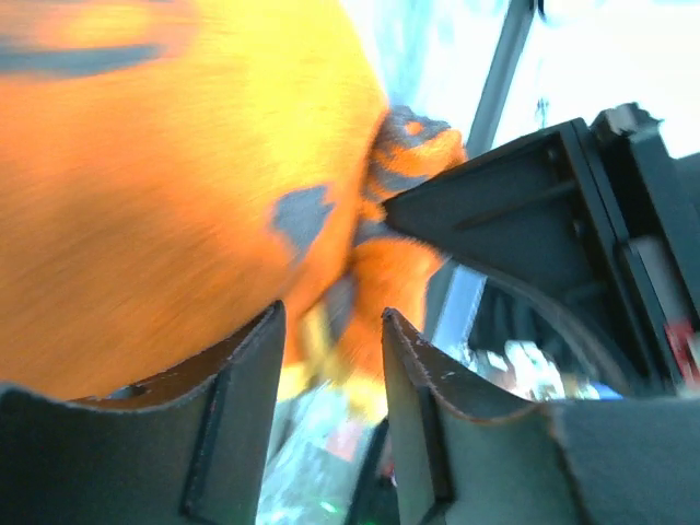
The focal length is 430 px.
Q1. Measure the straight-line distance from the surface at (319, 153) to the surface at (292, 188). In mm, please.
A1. About 16 mm apart.

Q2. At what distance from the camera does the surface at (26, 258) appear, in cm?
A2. The camera is 7 cm from the surface at (26, 258).

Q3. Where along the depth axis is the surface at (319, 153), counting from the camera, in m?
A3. That's 0.14 m.

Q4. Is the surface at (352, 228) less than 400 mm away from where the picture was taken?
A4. Yes

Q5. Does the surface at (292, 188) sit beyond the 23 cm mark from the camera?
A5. No

